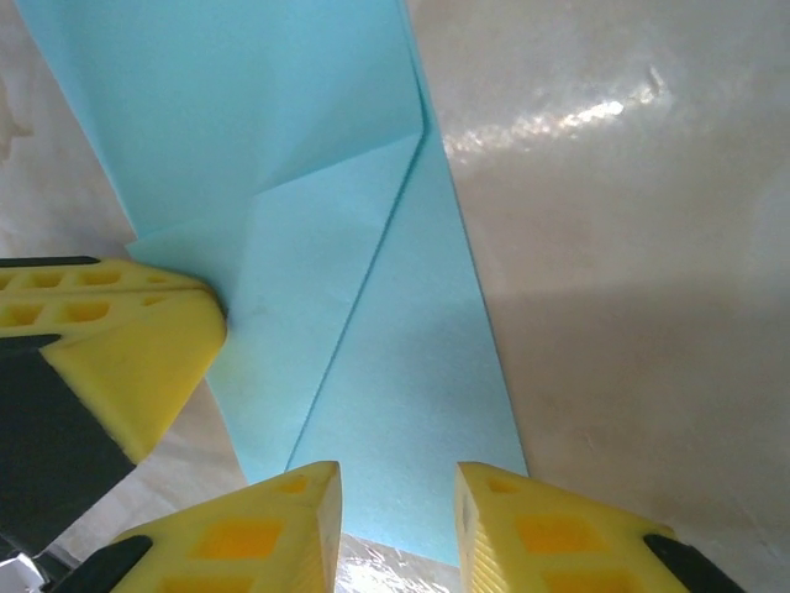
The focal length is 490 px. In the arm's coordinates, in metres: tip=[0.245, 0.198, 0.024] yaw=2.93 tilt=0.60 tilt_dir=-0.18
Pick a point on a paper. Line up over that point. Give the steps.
Paper: at (264, 138)
Where the gripper would land: (439, 437)
Gap right in the image ~ -0.042 m
Gap up in the image ~ 0.059 m
Image right, in the arm's axes = (cos(yaw), sin(yaw)) = (cos(2.93), sin(2.93)) = (-0.978, 0.210)
Image up, in the arm's axes = (-sin(yaw), cos(yaw)) = (-0.210, -0.978)
Move = gap right * image right + gap up * image up = -0.042 * (-0.978, 0.210) + 0.059 * (-0.210, -0.978) = (0.029, -0.067) m
Goal = tip + move = (0.245, 0.198) + (0.029, -0.067) = (0.274, 0.131) m
Length of the move = sqrt(0.029**2 + (-0.067)**2) = 0.073 m
Lined up already (within 0.02 m)? 0.073 >= 0.02, so no
